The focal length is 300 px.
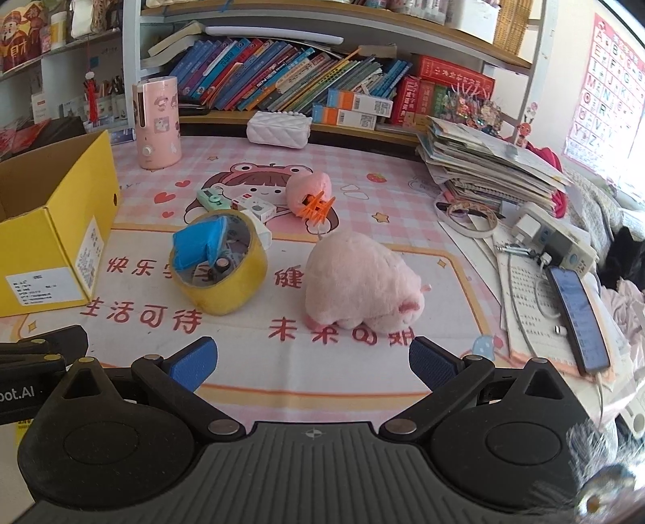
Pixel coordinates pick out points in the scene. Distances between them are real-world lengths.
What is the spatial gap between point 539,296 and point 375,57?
64.9 cm

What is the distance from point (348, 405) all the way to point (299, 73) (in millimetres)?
696

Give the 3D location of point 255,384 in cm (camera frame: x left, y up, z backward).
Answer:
(4.5, -9.1, -22.2)

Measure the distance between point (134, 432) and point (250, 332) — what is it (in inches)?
8.32

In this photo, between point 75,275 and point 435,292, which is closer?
point 75,275

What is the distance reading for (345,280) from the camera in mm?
233

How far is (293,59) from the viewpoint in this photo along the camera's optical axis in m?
0.576

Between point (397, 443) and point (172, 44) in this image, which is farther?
point (172, 44)

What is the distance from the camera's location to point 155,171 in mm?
473

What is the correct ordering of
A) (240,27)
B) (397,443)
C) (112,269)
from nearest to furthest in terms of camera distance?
1. (397,443)
2. (112,269)
3. (240,27)

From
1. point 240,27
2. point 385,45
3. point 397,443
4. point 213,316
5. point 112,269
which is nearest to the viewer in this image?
point 397,443

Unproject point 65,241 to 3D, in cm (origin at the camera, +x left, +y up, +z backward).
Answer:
(22.3, 2.4, -20.4)

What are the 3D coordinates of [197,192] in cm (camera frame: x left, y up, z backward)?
(16.3, 10.8, -39.8)

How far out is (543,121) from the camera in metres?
0.762

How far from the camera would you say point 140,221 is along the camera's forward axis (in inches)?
14.16

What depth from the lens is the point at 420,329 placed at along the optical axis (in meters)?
0.281

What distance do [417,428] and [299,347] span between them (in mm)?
203

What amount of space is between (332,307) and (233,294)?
84mm

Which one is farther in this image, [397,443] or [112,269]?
[112,269]

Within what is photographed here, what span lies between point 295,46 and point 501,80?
2.154 feet

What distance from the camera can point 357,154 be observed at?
60.9 centimetres

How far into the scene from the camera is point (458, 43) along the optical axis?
0.486m

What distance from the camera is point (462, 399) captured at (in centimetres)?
6.5
